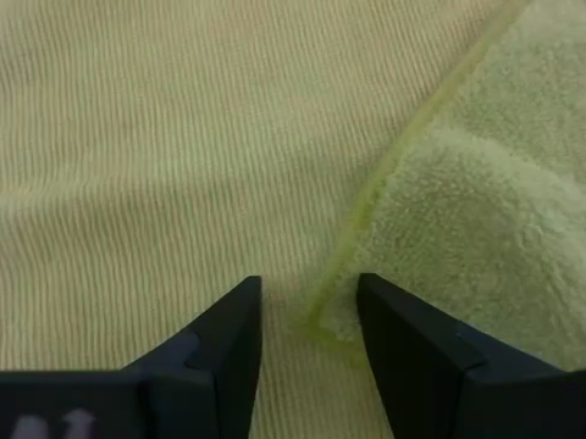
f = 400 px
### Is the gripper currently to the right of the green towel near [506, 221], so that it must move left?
no

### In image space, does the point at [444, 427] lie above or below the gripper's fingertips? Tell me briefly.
In the camera image, the point at [444, 427] is below the gripper's fingertips.

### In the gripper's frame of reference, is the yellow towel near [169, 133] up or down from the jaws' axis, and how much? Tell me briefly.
It's 40 mm up.

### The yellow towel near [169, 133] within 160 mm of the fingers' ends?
yes

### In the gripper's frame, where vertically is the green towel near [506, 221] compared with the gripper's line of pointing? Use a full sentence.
In the wrist camera image, the vertical offset of the green towel near [506, 221] from the gripper's pointing line is 20 mm up.

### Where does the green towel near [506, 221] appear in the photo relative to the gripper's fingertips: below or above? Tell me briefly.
The green towel near [506, 221] appears above the gripper's fingertips in the photo.

